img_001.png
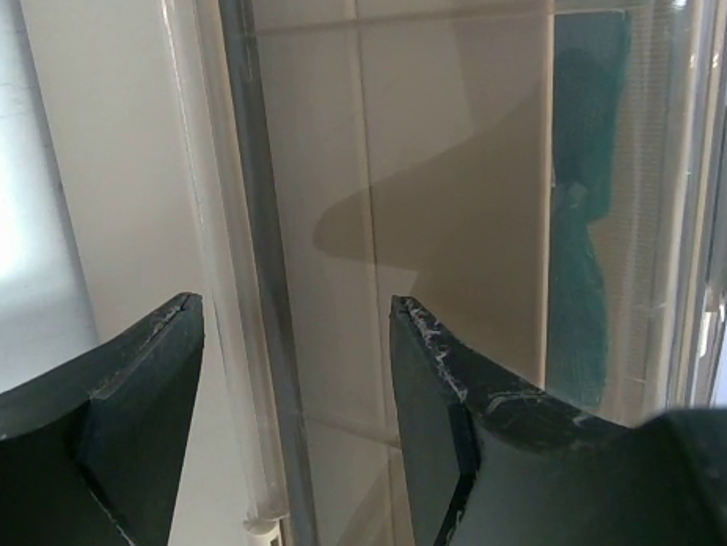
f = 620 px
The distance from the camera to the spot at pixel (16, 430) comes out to 7 cm.
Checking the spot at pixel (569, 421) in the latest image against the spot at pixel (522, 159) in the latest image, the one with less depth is the spot at pixel (569, 421) in the latest image.
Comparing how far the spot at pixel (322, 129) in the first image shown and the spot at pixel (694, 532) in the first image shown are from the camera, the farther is the spot at pixel (322, 129) in the first image shown.
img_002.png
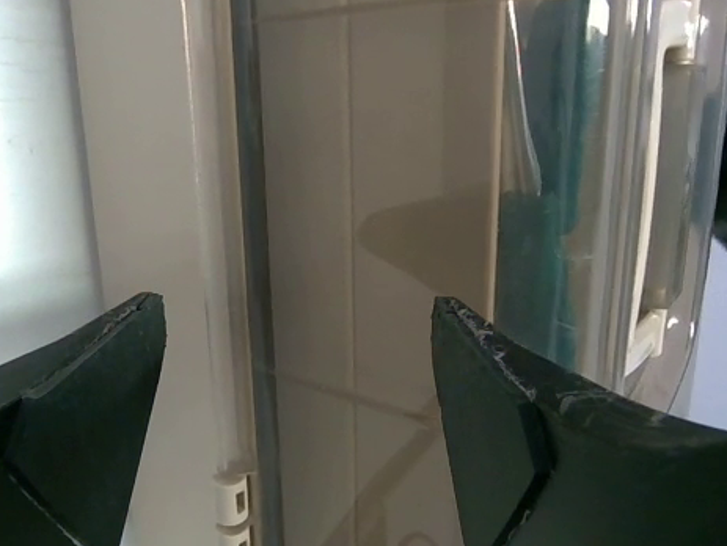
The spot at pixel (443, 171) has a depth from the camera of 15 cm.
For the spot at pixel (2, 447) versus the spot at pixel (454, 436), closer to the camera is the spot at pixel (2, 447).
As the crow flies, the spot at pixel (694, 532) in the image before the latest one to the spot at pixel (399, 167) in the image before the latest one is 11 cm.
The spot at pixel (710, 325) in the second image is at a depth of 75 cm.
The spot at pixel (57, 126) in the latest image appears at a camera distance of 25 cm.
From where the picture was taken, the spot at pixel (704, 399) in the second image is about 78 cm away.
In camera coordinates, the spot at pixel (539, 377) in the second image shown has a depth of 10 cm.
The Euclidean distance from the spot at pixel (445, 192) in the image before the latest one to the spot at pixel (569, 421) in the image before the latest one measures 7 cm.
